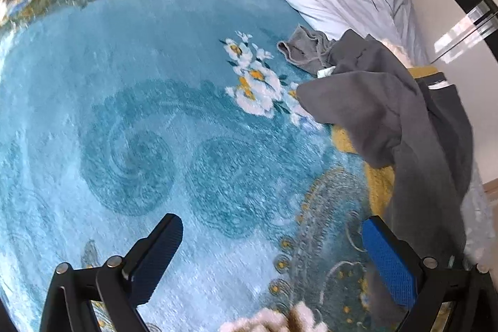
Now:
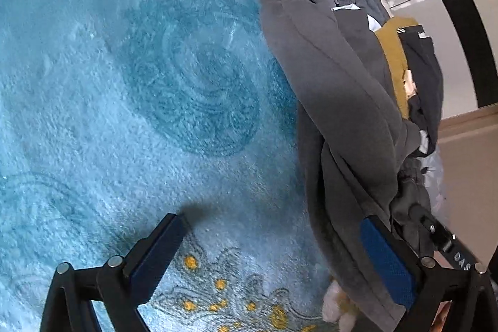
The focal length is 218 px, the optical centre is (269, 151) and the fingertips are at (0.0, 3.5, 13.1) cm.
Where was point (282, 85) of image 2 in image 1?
[208, 164]
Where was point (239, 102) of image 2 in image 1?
[154, 178]
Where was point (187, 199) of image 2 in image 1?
[97, 233]
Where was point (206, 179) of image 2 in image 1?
[111, 226]
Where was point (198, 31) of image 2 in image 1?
[139, 121]
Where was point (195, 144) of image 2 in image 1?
[109, 202]
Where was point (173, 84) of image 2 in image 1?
[106, 162]
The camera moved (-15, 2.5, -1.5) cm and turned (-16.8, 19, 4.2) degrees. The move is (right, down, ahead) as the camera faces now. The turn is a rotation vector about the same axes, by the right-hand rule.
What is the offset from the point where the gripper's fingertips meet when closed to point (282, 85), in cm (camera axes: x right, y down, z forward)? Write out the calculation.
In image 1: (208, 164)
Lens distortion: small
Corrected for the turn = (208, 164) rotated by (16.8, -19, -4.2) degrees = (114, 104)
Disparity in x = 114 - 282 = -168 px
Pixels from centre = 114 - 269 = -155 px
Depth = (focal length * move right - pixels from centre * move ahead) / disparity = (218 * (-15) - (-155) * (-1.5)) / (-168) = (-3270 - 232.5) / (-168) = -3502.5 / (-168) = 20.8 cm
Right of the camera ~ 1.2 cm
Down from the camera ~ -6.6 cm
Offset = (right, down, depth) - fingertips = (1.2, -6.6, 20.8) - (0.0, 3.5, 13.1) = (1.2, -10.1, 7.7) cm
Is that point where the fingertips would close? no
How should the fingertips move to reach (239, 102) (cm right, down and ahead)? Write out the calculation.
In image 1: (154, 178)
Lens distortion: too large to triangulate
Depth by eye ~ 16.3 cm
Right of the camera = (x - centre x) * depth / focal length = (239 - 269) * 16.3 / 218 = -2.2 cm
Down from the camera = (y - centre y) * depth / focal length = (102 - 151) * 16.3 / 218 = -3.7 cm
Offset = (right, down, depth) - fingertips = (-2.2, -3.7, 16.3) - (0.0, 3.5, 13.1) = (-2.2, -7.2, 3.2) cm
Is that point where the fingertips would close? no
